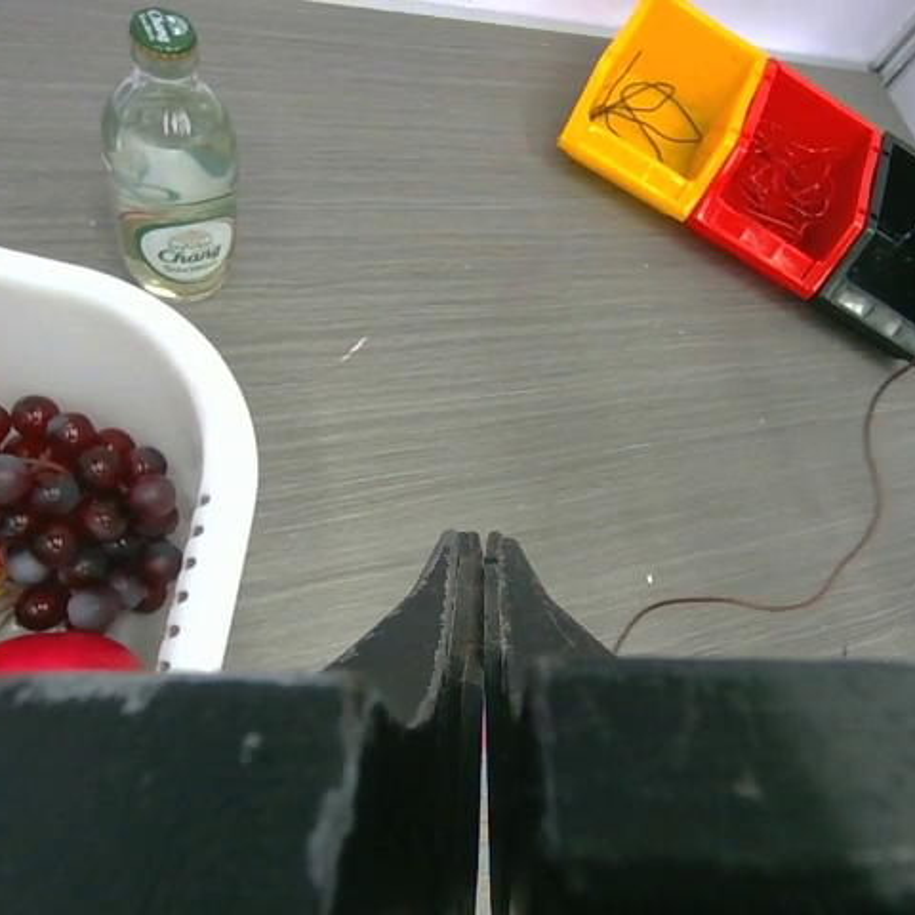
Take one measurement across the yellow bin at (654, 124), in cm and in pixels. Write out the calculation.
True size: about 12.1 cm
Edge pixels: (599, 61), (734, 142)
Size in the image = sqrt((734 - 599)^2 + (142 - 61)^2) = 157 px
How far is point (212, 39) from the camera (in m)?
0.55
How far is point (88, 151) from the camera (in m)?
0.47
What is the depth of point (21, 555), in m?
0.32
